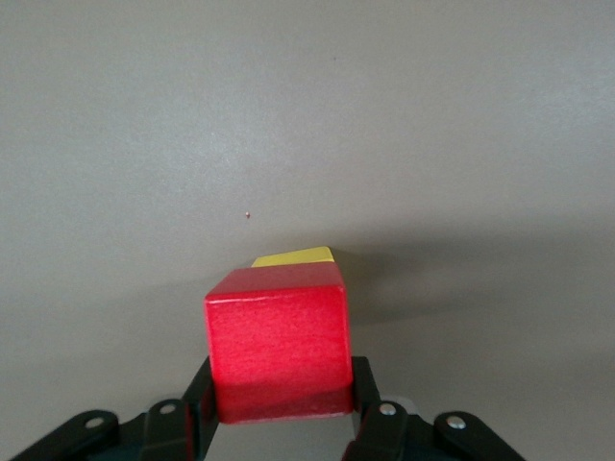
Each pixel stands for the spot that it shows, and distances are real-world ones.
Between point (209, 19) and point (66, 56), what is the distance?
9.4 cm

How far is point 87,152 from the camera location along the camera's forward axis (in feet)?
0.791

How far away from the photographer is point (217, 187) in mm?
246

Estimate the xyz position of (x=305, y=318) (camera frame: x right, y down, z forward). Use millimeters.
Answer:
(-2, 30, 133)

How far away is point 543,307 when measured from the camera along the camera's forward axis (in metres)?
0.263

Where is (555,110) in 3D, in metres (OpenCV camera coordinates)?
(0.164, -0.083, 0.247)

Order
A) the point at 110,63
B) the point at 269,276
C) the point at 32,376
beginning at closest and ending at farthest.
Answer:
the point at 269,276 → the point at 110,63 → the point at 32,376

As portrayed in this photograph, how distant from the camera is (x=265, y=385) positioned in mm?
136

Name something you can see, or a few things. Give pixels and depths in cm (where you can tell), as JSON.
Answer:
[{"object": "red cube", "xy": [278, 341], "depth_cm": 13.4}, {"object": "yellow cube", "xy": [294, 256]}]

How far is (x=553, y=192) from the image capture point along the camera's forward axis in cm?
25.3

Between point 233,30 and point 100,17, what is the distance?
8.3cm

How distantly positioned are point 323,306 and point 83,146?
205 millimetres

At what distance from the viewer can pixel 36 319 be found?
0.254 meters

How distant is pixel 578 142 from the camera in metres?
0.250

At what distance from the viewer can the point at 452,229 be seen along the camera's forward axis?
0.834 feet

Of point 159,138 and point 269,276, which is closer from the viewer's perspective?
point 269,276

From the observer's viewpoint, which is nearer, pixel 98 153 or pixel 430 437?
pixel 430 437

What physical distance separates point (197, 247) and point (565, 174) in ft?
0.837
